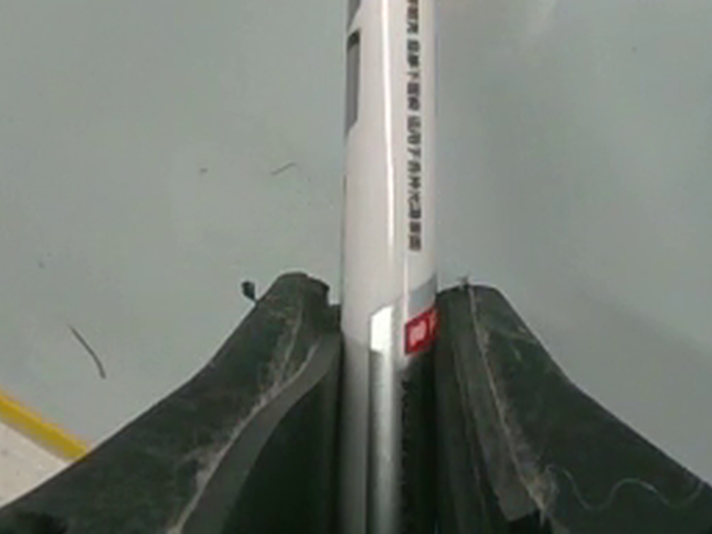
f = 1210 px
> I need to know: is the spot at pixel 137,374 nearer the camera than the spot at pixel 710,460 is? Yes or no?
no
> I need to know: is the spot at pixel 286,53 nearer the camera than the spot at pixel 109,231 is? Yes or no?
yes
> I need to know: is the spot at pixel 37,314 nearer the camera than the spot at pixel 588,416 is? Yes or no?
no
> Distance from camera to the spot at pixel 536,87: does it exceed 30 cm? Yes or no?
no
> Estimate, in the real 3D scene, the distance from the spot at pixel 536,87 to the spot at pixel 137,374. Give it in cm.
12 cm
